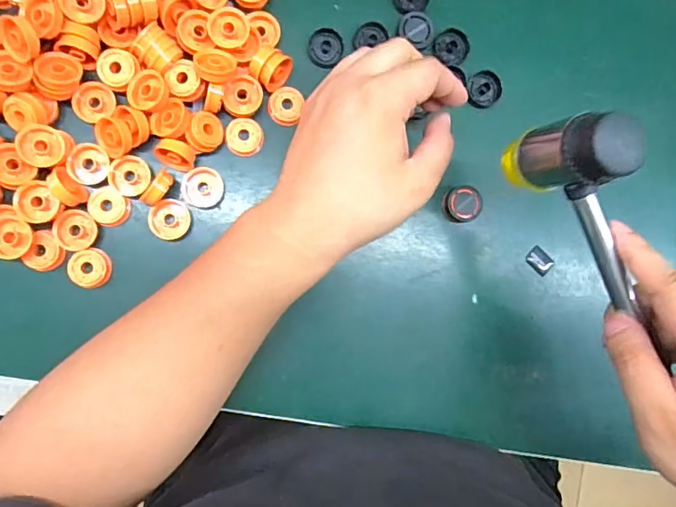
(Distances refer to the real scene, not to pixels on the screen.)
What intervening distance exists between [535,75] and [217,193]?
0.25 metres

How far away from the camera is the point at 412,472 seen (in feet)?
1.08

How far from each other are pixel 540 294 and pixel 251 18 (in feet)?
0.92

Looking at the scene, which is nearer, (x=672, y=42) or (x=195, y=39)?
(x=195, y=39)

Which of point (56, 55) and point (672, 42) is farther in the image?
point (672, 42)

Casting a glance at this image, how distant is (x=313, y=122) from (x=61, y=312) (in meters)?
0.21

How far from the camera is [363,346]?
36.5 centimetres

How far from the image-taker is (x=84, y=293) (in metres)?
0.34

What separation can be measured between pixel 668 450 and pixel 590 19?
31.0 cm

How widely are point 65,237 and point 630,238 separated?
13.01 inches

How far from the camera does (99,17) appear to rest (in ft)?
1.06

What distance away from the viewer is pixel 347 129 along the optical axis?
0.26m

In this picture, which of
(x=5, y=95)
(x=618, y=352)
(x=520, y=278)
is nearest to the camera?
(x=618, y=352)

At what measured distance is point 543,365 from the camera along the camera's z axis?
0.38 metres

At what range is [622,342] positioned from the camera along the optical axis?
261 mm

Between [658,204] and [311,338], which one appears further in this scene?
[658,204]

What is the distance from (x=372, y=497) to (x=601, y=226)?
199 mm

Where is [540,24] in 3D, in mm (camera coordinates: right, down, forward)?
(154, -174, 387)

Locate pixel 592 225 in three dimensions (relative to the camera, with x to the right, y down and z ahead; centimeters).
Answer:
(13.4, -1.5, 26.8)

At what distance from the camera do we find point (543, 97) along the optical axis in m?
0.39

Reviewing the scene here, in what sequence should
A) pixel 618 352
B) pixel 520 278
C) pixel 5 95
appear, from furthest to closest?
pixel 520 278, pixel 5 95, pixel 618 352

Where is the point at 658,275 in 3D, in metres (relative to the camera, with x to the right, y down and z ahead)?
(0.156, 0.011, 0.248)

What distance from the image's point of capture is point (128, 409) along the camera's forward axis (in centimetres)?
27.0
